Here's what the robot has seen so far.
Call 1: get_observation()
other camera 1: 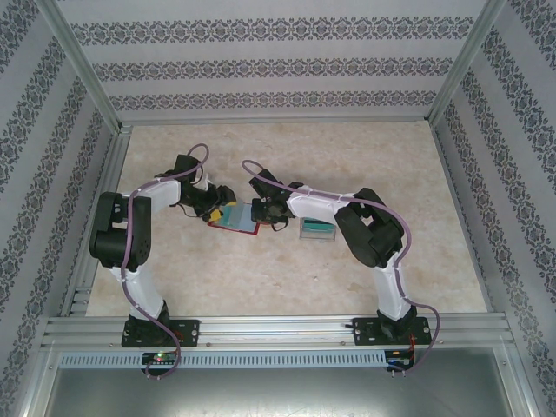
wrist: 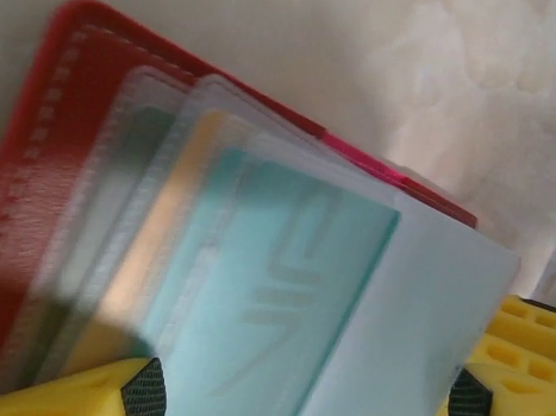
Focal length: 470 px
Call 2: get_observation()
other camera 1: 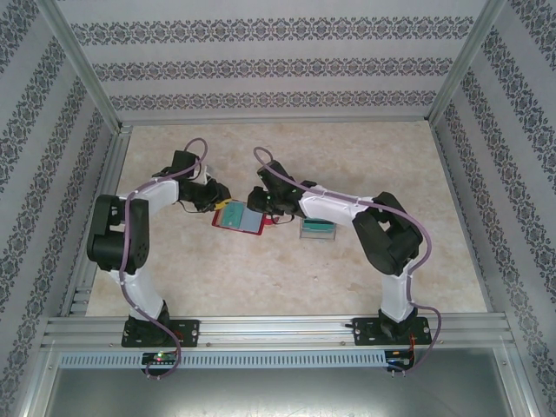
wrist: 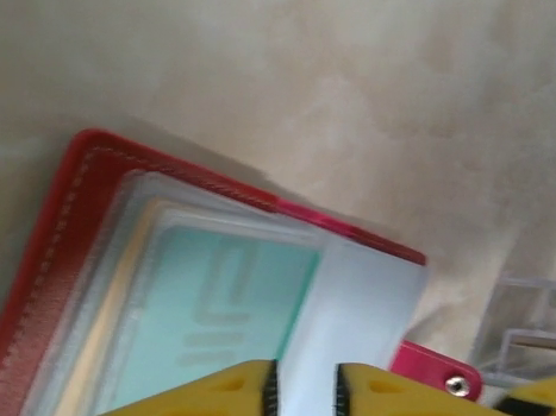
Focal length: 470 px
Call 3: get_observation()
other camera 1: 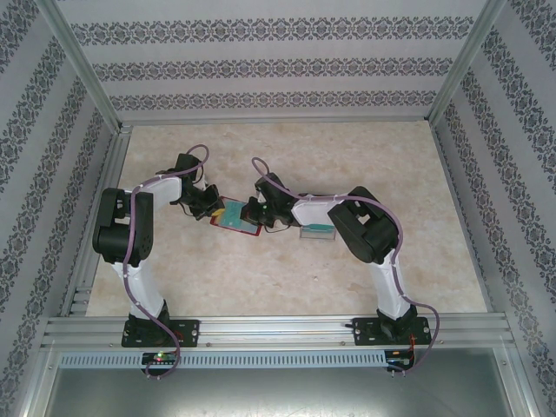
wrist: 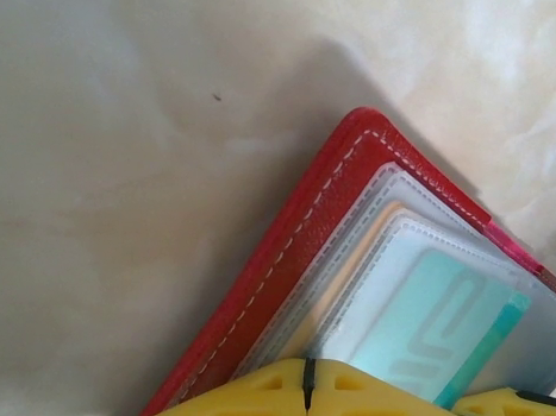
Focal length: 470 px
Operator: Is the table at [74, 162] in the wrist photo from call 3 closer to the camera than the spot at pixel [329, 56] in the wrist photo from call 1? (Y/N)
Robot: Y
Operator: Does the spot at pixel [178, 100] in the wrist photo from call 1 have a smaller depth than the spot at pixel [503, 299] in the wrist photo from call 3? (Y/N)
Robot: Y
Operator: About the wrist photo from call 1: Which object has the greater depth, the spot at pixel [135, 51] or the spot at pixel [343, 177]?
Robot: The spot at pixel [343, 177]
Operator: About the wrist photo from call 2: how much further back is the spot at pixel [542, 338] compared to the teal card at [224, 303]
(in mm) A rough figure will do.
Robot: Around 132 mm
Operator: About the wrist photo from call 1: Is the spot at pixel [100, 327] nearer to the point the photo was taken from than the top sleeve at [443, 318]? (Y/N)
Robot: Y
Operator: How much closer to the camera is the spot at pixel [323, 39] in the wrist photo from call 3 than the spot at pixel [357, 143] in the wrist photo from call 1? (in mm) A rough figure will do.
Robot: 46 mm
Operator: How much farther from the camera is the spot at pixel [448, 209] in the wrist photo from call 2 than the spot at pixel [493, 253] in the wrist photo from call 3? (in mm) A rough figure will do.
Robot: 103 mm
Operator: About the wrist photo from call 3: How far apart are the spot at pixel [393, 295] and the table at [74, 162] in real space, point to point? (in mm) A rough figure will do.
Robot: Around 64 mm
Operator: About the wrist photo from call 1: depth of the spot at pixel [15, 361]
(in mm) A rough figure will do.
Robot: Around 81 mm
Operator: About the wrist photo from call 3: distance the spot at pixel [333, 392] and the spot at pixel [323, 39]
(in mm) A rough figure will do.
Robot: Around 57 mm
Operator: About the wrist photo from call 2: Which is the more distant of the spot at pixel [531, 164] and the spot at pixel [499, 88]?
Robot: The spot at pixel [531, 164]
